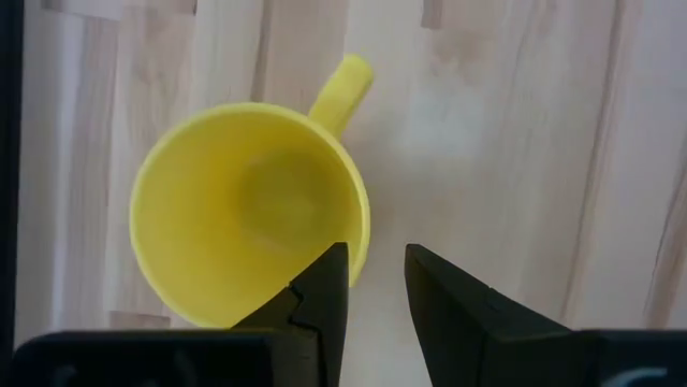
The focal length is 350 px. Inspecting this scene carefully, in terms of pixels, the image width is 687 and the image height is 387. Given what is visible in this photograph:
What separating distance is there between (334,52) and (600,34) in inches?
6.60

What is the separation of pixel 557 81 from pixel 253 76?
0.631ft

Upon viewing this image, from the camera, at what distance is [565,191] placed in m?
0.23

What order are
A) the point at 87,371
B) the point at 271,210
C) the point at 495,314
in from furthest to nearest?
the point at 271,210 > the point at 495,314 > the point at 87,371

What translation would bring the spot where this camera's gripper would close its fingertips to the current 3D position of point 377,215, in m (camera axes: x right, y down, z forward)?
(0.010, -0.007, 0.120)

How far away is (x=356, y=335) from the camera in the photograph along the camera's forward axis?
0.24 m

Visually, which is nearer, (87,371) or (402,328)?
(87,371)

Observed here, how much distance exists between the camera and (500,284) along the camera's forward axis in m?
0.24

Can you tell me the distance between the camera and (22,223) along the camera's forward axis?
0.734 feet

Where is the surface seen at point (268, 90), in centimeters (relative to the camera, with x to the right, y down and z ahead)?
(-4.9, -6.6, 21.6)

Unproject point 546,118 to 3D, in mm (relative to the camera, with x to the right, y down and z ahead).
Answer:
(129, -51, 223)

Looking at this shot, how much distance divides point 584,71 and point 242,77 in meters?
0.22

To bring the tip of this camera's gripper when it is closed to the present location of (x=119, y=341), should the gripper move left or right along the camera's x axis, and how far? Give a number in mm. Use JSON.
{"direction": "left", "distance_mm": 33}

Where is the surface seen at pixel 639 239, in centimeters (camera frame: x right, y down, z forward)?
(20.1, 2.9, 23.7)

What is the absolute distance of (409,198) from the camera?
22.9 centimetres

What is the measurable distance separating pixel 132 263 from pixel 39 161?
0.09 metres

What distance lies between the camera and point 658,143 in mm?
227

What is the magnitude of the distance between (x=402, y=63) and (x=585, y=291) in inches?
7.94

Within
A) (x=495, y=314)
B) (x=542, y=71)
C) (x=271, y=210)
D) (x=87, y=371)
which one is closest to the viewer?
(x=87, y=371)

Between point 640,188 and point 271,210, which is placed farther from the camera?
point 640,188

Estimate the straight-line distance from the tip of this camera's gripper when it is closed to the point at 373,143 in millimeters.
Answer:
126

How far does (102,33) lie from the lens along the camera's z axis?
20.9 cm

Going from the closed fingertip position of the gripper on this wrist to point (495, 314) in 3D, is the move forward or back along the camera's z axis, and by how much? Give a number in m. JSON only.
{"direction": "back", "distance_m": 0.047}

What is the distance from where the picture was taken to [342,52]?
214 mm

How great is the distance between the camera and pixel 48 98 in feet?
0.70

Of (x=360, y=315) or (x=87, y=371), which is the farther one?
(x=360, y=315)

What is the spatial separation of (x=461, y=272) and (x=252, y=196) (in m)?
0.12
